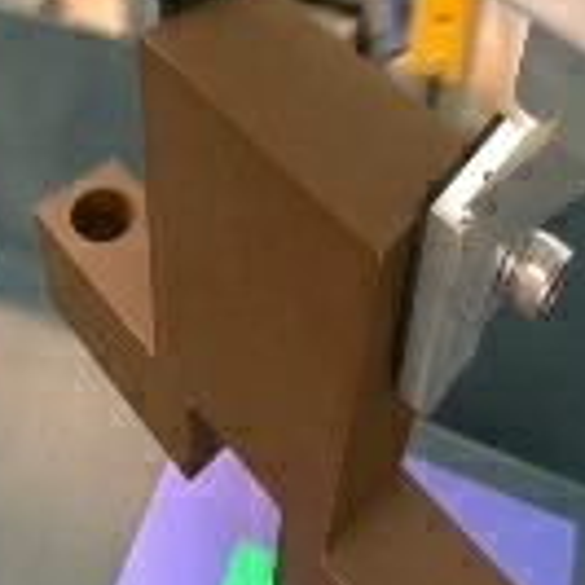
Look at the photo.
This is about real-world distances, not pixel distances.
Could you work out the distance between the spot at (x=490, y=415) and the spot at (x=512, y=323)?
5.6 cm
i need the depth for the spot at (x=85, y=68)
46.4 cm
Tell me the distance from the viewpoint to the spot at (x=490, y=415).
46.5 cm
Could you figure out which of the spot at (x=142, y=191) and the spot at (x=349, y=217) is farther away?
the spot at (x=142, y=191)
Are the camera and the spot at (x=512, y=327) separated by more than 70 cm? Return a boolean.
false
Find the distance between the spot at (x=512, y=323) and the camera.
43.6 cm
